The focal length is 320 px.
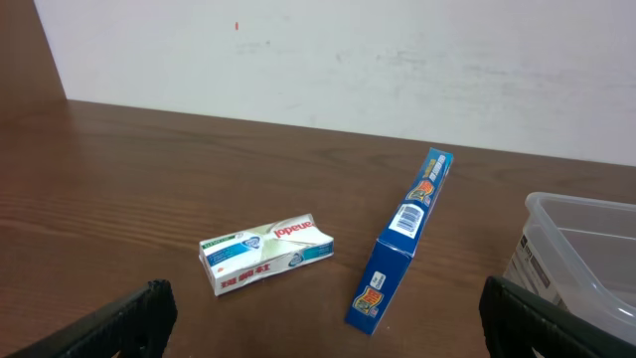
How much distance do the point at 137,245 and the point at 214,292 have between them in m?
0.111

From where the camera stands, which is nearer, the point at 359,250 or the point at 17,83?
the point at 359,250

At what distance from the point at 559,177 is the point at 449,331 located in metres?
0.406

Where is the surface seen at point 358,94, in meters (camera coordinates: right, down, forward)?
(0.065, -0.146, 0.557)

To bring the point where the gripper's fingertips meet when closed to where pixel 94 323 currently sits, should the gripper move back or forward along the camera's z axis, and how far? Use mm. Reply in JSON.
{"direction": "back", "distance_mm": 29}

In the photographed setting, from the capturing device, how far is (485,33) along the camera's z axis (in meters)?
0.491

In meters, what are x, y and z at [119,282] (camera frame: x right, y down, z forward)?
(-0.179, 0.092, 0.285)

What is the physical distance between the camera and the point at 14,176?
1.323 feet

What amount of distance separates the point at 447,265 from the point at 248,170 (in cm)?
28.7

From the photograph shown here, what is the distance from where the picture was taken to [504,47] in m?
0.501

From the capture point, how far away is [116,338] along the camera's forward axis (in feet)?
0.232

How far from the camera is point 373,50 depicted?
1.690ft

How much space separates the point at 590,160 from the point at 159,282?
750 millimetres

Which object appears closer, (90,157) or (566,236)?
(566,236)

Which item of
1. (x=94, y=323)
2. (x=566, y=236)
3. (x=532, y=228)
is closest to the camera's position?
(x=94, y=323)

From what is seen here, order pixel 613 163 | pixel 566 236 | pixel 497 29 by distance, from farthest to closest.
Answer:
pixel 613 163 > pixel 497 29 > pixel 566 236

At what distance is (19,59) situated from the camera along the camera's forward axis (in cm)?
53.2

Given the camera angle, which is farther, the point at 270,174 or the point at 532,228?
the point at 270,174

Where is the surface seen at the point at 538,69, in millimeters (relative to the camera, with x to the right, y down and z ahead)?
(351, -178, 515)

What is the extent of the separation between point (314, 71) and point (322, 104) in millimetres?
60

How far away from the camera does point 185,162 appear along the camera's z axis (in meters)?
0.468

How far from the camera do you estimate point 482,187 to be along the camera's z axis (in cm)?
48.0

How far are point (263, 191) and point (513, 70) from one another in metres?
0.442

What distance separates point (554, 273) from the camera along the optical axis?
0.782 ft

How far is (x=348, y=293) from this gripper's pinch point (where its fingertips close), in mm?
216

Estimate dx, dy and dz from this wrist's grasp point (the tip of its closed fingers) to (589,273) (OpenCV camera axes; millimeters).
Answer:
(176, 28, 112)

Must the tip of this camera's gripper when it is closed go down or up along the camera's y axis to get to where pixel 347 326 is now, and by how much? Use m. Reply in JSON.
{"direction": "down", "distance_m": 0.089}
